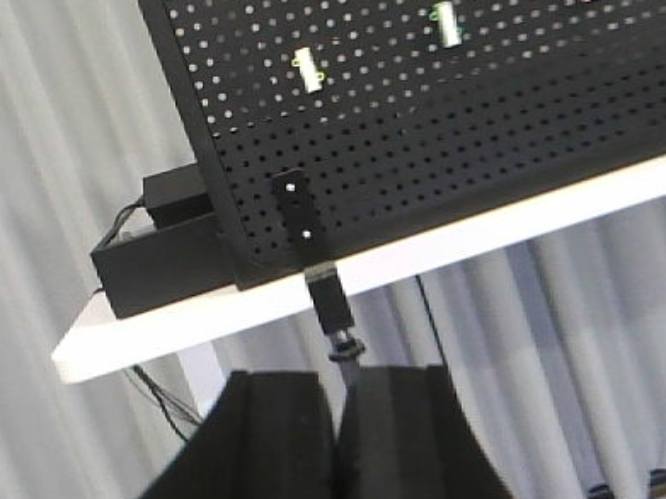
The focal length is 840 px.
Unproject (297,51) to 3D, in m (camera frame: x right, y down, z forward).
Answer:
(-0.031, -0.174, 0.735)

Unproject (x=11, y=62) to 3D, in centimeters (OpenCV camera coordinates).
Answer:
(-55.3, -32.3, 144.8)

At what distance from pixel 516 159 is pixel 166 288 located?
0.35m

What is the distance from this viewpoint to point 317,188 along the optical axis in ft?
2.52

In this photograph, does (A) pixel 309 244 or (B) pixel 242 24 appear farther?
(A) pixel 309 244

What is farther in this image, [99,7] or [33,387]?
[33,387]

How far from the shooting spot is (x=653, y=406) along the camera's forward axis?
163.5 centimetres

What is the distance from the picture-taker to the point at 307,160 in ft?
2.49

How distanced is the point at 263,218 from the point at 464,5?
26.1 cm

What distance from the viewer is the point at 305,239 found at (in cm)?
77.3

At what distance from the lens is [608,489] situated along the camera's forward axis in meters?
1.66

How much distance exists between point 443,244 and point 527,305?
83.7 cm

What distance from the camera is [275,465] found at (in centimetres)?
9.8

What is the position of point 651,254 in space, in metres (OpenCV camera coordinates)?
(0.570, 0.009, 1.515)

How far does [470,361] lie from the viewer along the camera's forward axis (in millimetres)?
1549

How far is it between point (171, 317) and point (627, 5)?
19.73 inches

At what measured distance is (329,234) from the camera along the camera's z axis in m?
0.78

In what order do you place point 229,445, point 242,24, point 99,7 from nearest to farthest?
point 229,445 < point 242,24 < point 99,7

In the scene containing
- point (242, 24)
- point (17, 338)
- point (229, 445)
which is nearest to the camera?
point (229, 445)

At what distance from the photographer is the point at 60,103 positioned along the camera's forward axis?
1465 mm

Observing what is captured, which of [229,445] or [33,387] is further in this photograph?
[33,387]

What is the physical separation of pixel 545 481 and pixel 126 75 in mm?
1079

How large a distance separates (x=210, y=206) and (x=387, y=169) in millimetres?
179
